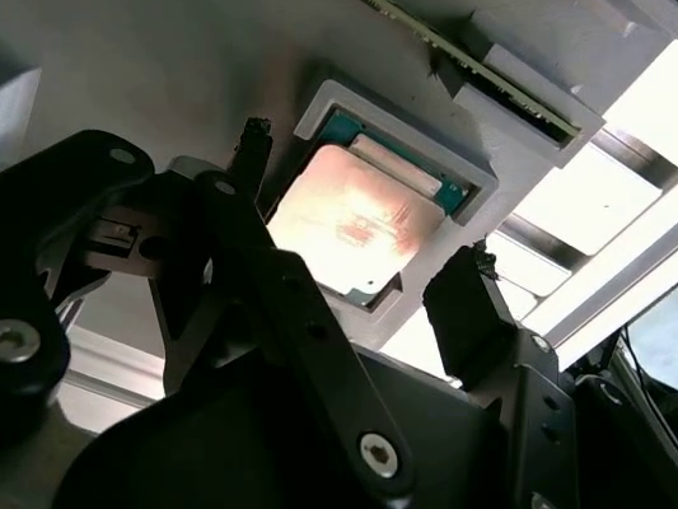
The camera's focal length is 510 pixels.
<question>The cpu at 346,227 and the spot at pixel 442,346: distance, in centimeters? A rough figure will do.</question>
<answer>4 cm</answer>
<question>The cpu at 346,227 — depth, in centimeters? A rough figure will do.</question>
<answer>15 cm</answer>
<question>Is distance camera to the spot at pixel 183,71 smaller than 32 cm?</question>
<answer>yes</answer>
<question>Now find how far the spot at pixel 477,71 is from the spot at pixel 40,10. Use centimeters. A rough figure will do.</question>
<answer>11 cm</answer>
